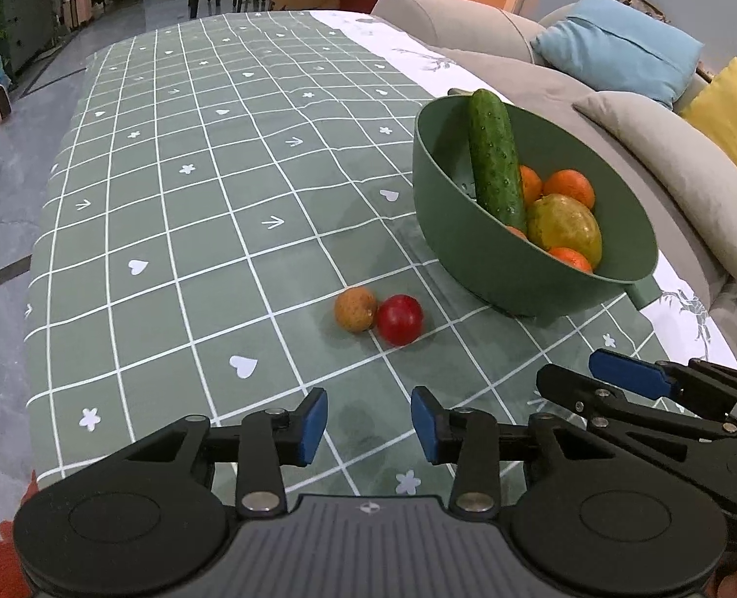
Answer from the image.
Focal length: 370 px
Operator: The brownish fruit located at (355, 308) and pixel (631, 105): which one is nearer to the camera?
Robot: Looking at the brownish fruit located at (355, 308) and pixel (631, 105), the camera sits closer to the brownish fruit located at (355, 308).
Operator: the depth at pixel (501, 97)? No need to be exact.
Robot: Pixel (501, 97) is at a depth of 19 inches.
Operator: Give the pixel coordinates of the table.
Robot: (181, 188)
